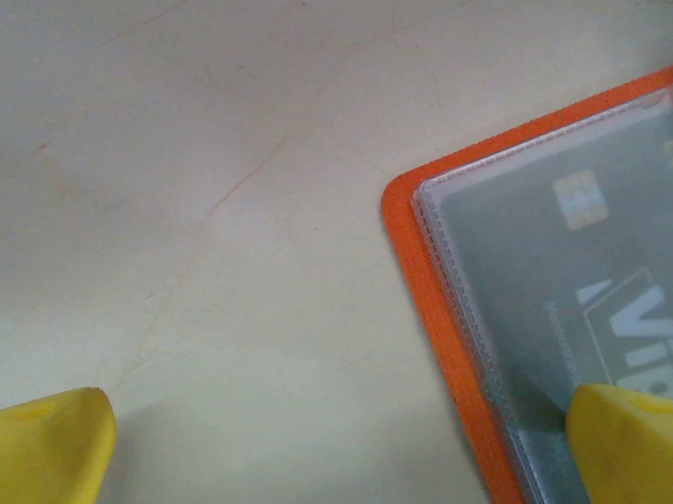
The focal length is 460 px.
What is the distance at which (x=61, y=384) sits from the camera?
108mm

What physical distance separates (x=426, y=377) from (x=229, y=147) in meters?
0.070

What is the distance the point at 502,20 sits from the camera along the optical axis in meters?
0.103

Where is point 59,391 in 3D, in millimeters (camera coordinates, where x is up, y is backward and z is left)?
(-34, -108, 67)

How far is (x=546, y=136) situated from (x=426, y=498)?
0.284 ft

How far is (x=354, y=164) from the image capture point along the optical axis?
10.4 cm

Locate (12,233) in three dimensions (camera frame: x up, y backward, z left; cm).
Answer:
(0.4, -10.8, 7.9)

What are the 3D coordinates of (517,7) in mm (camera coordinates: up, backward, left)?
(56, -102, -42)

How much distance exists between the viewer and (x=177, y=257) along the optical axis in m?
0.106

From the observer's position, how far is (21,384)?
10.8cm

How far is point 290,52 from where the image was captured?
0.105 meters

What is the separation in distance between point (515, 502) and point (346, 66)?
10.6 centimetres

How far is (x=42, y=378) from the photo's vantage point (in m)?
0.108

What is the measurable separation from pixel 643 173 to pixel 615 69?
24 millimetres

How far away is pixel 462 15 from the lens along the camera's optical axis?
0.338ft

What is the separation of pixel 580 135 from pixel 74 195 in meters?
0.119

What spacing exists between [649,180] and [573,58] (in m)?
0.032

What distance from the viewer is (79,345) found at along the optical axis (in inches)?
4.24
